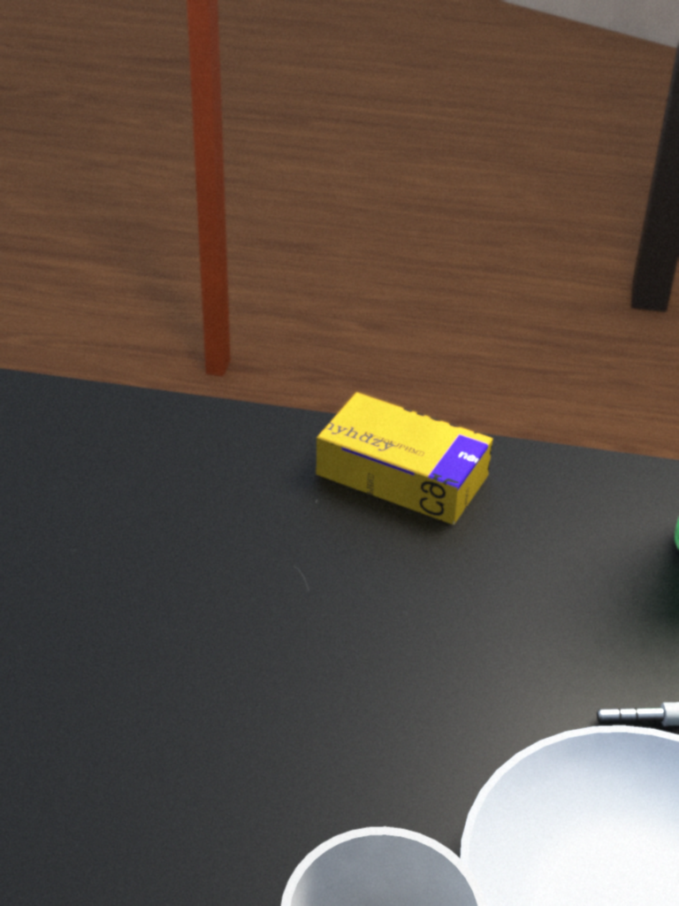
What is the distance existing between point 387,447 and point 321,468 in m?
0.04

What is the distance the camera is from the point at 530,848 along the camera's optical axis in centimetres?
54.4

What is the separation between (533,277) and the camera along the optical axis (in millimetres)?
2625

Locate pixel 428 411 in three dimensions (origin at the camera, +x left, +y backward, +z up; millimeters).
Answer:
(-152, -2287, 70)

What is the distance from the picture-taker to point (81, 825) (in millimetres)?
557

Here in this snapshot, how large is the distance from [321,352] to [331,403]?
0.15 m

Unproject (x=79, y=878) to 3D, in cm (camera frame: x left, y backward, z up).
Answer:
(10.5, -53.8, -17.1)

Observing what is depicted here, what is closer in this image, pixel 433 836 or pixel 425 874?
pixel 425 874

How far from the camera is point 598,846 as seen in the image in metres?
0.55

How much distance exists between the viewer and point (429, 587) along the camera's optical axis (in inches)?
26.30

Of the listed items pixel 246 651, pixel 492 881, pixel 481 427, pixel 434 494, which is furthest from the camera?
pixel 481 427

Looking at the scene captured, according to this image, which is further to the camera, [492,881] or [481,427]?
[481,427]

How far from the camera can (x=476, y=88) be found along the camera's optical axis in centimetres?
328.4

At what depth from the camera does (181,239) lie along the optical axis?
270.5cm

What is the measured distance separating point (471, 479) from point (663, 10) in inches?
122.04

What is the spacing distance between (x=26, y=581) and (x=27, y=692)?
0.235 ft

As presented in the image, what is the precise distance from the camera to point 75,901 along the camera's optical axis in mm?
530

